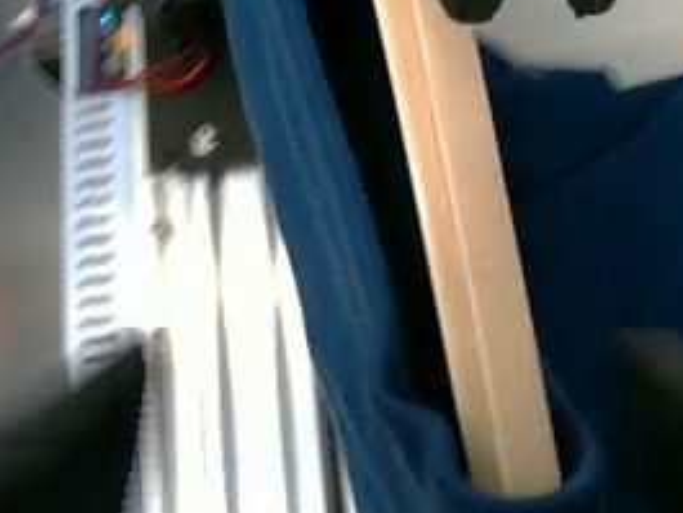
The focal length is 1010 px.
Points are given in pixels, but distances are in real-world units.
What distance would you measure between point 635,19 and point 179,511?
346mm

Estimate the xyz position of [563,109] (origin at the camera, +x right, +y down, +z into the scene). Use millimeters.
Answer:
(113, -75, 505)

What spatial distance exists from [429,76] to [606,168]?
1.325ft

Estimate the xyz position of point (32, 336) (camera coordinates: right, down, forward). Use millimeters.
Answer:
(-161, 41, 540)

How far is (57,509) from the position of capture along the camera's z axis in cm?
9.7

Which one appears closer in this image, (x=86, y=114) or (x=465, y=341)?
(x=465, y=341)

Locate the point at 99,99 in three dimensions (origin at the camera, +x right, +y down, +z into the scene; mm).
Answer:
(-135, -88, 569)

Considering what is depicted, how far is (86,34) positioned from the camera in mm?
580

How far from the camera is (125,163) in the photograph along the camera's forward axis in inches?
21.87

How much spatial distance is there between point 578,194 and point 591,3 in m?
0.412

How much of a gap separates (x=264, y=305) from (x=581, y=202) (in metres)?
0.168

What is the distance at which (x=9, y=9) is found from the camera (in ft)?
1.947

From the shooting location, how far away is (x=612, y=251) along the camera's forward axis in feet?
1.592

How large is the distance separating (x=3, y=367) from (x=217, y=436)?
0.122 m

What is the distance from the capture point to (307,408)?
0.505m

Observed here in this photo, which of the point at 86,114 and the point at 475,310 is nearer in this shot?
the point at 475,310

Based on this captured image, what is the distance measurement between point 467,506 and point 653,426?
0.029 meters

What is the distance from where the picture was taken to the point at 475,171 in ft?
0.339

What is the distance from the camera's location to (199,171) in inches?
21.34

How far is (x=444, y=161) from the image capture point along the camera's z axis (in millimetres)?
103
